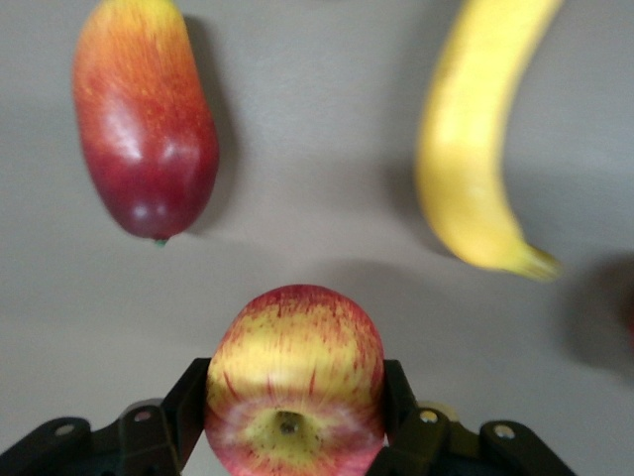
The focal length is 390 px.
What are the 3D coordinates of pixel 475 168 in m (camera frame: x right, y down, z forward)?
(0.075, -0.036, 0.185)

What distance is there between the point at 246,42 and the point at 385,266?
0.505ft

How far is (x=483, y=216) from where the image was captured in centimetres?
19.3

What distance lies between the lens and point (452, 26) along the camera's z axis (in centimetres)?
20.4

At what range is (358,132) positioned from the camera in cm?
22.1

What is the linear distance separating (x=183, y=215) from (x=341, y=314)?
0.107m

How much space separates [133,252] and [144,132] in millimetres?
103

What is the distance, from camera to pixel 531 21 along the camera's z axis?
0.559ft

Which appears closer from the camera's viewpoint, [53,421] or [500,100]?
[53,421]

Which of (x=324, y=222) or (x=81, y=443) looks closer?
(x=81, y=443)

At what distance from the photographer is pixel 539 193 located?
221 mm

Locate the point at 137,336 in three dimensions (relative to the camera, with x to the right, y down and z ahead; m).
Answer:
(-0.128, 0.066, 0.268)

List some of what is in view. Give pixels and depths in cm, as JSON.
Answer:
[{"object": "apple", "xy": [294, 382], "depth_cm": 12.4}]

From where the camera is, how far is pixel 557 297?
0.235m

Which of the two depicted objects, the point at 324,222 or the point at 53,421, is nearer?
the point at 53,421

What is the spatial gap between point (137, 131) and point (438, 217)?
0.152 m

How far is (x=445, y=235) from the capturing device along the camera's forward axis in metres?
0.203

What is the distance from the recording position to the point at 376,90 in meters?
0.215
